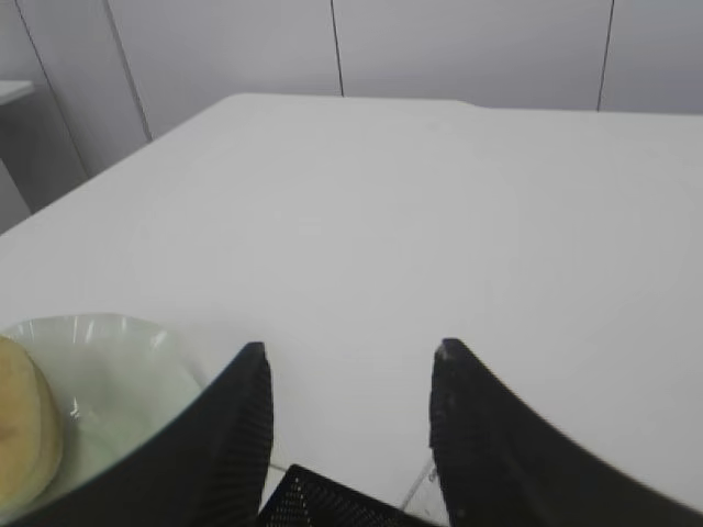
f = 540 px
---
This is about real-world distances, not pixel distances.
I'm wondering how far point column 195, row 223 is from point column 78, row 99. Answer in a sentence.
I get 89 cm.
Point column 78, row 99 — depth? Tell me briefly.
About 128 cm from the camera.
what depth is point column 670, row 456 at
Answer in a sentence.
I'd estimate 30 cm.
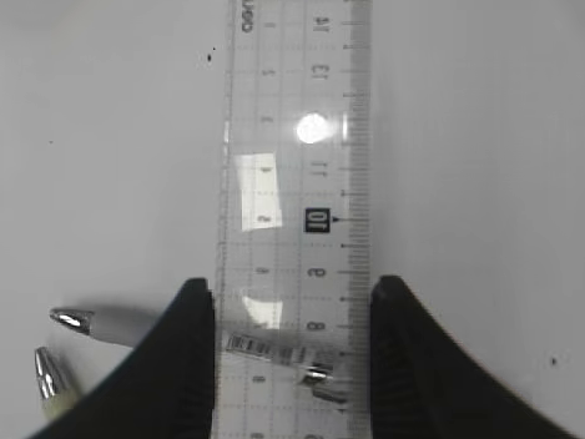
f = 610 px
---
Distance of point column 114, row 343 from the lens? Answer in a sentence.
The depth is 21 cm.
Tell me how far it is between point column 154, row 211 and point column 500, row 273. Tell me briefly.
Just about 12 cm.
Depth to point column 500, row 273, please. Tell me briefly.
About 20 cm from the camera.
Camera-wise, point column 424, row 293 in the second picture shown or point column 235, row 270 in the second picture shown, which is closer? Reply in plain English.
Looks like point column 235, row 270 in the second picture shown.
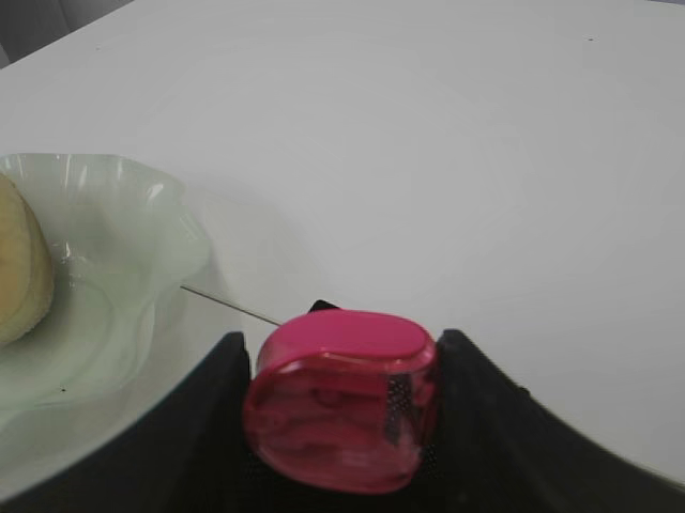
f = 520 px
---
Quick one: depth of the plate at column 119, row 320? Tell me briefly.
32 cm or so.
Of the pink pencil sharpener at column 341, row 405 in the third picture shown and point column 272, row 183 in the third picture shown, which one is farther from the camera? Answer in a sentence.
Point column 272, row 183 in the third picture shown is the more distant one.
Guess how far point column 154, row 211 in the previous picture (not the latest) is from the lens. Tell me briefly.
Depth: 21 cm.
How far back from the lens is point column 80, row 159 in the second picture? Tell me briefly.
About 22 cm from the camera.
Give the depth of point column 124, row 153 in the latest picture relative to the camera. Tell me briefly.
Roughly 45 cm.
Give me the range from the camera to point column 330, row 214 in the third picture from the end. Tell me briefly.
Approximately 57 cm.
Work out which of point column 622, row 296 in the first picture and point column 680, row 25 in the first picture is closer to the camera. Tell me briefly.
Going with point column 622, row 296 in the first picture.
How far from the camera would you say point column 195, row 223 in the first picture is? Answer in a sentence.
I'd estimate 59 cm.
